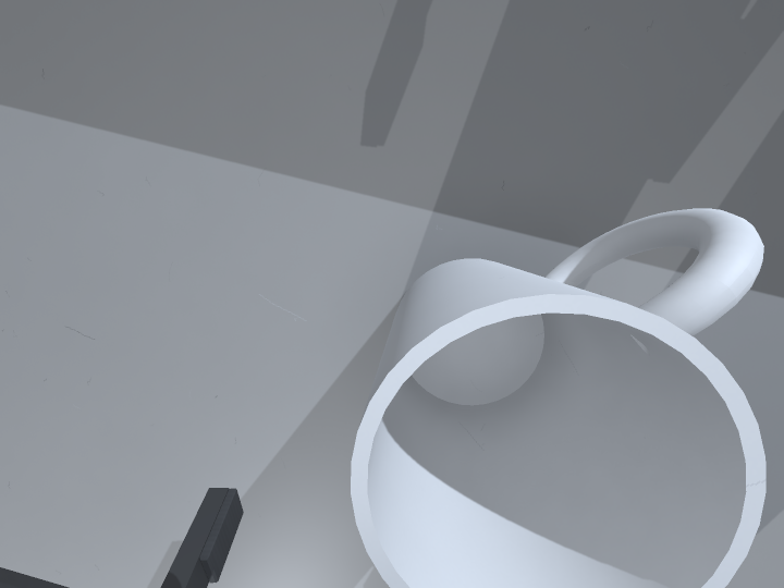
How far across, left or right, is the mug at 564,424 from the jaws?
5.5 cm right
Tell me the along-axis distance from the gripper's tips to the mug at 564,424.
1.6 cm
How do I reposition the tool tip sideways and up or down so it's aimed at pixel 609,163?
8.7 cm right, then 8.6 cm up
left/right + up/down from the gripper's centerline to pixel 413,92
0.8 cm right, then 11.3 cm up
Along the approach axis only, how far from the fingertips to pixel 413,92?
9.8 cm
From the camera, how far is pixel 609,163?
15.0 cm
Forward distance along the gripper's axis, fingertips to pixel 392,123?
9.5 cm
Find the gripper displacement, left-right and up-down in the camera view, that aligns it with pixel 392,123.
0.1 cm left, then 10.1 cm up
